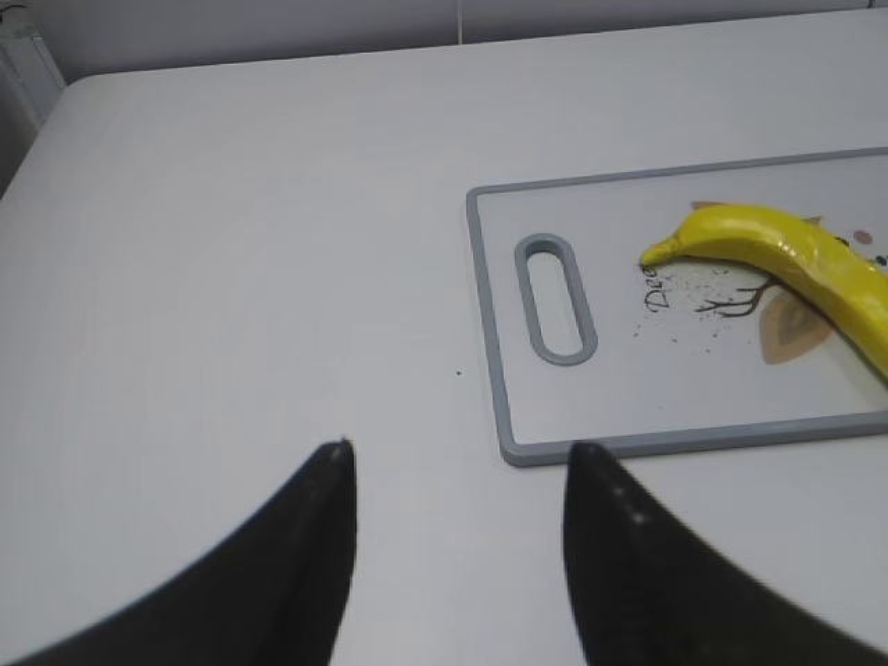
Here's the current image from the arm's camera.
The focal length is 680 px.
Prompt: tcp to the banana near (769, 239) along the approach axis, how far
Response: That'd be 0.313 m.

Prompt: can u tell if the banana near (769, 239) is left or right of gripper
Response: The banana near (769, 239)? right.

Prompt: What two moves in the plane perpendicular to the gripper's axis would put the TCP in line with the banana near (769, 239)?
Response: It's 0.194 m to the right and 0.033 m down.

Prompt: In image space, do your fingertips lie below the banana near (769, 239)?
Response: Yes.

